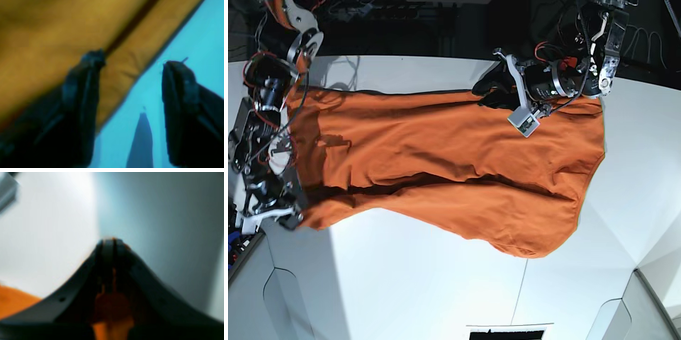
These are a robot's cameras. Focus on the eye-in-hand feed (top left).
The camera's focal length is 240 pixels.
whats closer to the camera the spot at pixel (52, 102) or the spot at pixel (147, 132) The spot at pixel (52, 102)
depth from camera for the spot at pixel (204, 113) 0.072m
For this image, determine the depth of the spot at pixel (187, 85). 0.080m
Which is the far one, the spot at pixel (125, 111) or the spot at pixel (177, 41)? The spot at pixel (177, 41)
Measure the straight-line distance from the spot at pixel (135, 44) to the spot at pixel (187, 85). 0.057m
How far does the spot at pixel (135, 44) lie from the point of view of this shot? 0.132m
